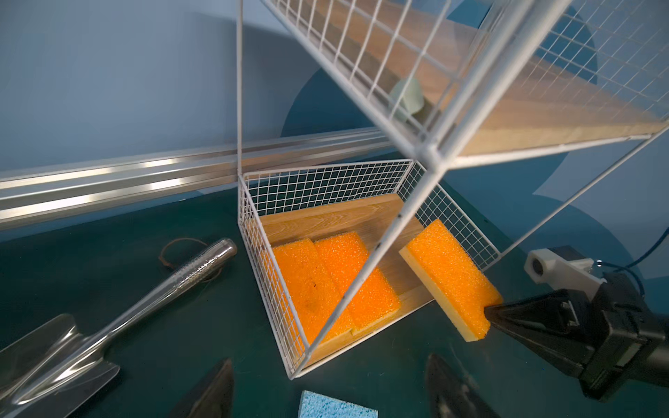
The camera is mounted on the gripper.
To shift a digital zoom from framing the orange sponge at pixel (440, 262) to framing the light blue sponge at pixel (317, 405), which horizontal direction must the view pan in the image, left or right?
[a] right [b] left
=> b
Measuring distance in pixels from the image's bottom edge, which of the orange sponge at pixel (440, 262) or the light blue sponge at pixel (317, 405) is farther?
[a] the light blue sponge [b] the orange sponge
=> b
Shifting the gripper to the camera's right: is that moving closer to the orange sponge at pixel (440, 262)?
[a] yes [b] no
=> a
